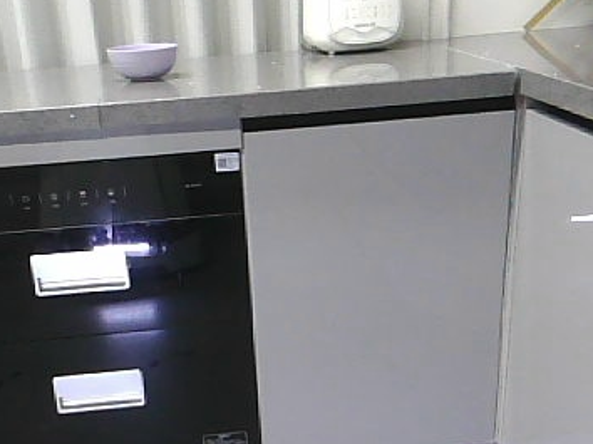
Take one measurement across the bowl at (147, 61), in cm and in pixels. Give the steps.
Physical size ≈ 11.2 cm
Edges: (111, 63), (173, 60)
Size in the image = √((173 − 111)² + (63 − 60)²) = 62 px
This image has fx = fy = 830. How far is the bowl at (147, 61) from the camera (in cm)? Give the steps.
Depth = focal length × physical size ÷ size in the image = 830 × 11.2 ÷ 62 = 149.9 cm
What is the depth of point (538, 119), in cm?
130.5
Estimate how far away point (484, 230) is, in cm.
146.2
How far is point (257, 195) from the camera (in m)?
1.406
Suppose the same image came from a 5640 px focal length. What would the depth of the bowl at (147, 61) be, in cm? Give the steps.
Depth = focal length × physical size ÷ size in the image = 5640 × 11.2 ÷ 62 = 1018.8 cm
